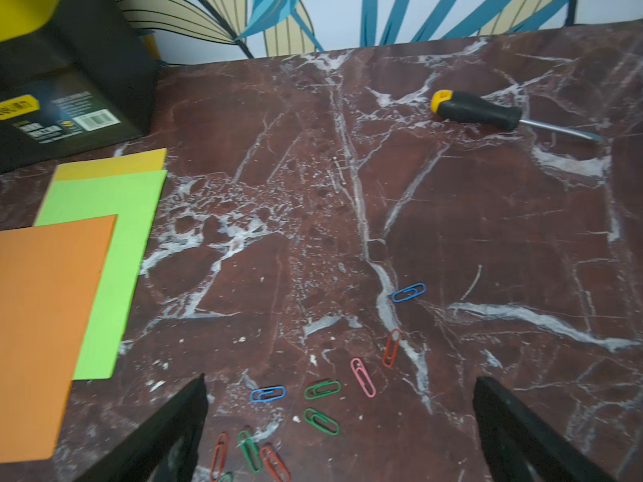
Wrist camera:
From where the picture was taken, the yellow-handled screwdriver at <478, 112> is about 264 millimeters away.
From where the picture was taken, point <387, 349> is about 214 millimeters away.
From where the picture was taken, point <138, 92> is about 365 millimeters away.
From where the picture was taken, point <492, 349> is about 199 millimeters away.
